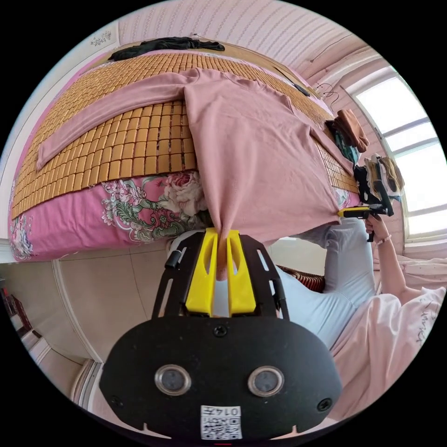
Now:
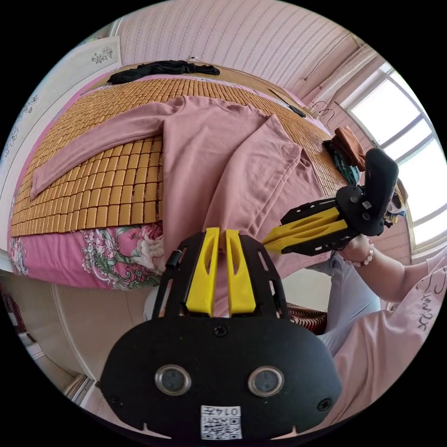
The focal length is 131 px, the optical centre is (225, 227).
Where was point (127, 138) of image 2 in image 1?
[147, 101]
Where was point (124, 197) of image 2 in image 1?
[149, 151]
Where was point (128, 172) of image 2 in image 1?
[151, 130]
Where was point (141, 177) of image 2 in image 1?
[165, 134]
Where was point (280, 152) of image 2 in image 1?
[286, 123]
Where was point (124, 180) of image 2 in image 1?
[147, 137]
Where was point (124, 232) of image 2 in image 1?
[150, 181]
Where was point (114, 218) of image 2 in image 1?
[140, 168]
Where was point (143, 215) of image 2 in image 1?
[169, 165]
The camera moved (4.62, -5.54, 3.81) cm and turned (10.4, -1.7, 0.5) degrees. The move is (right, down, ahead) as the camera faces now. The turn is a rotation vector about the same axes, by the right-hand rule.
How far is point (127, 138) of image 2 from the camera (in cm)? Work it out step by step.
Same point in image 1: (147, 101)
Lens distortion: too large to triangulate
Depth ≈ 22.1 cm
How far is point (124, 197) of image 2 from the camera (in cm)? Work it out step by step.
Same point in image 1: (149, 151)
Lens distortion: too large to triangulate
Depth ≈ 20.6 cm
